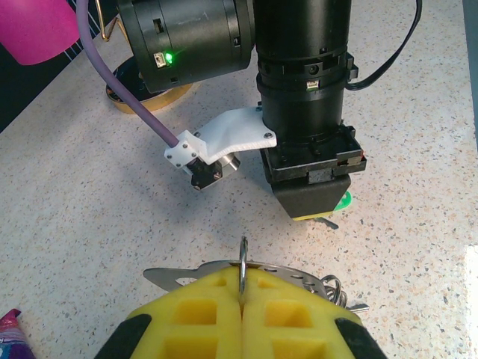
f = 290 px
Is the purple snack packet at column 13, row 347 on the left or right of the gripper as seen in the photo?
A) right
B) left
-> B)
Forward distance along the gripper's pointing direction, fingertips to the purple snack packet at column 13, row 347?
A) 0.13 m
B) 0.09 m
C) 0.19 m
D) 0.28 m
-> B)
how far up or down should you move the gripper, in its own frame, to line up on the purple snack packet at column 13, row 347?
A) 0.18 m up
B) 0.18 m down
-> B)
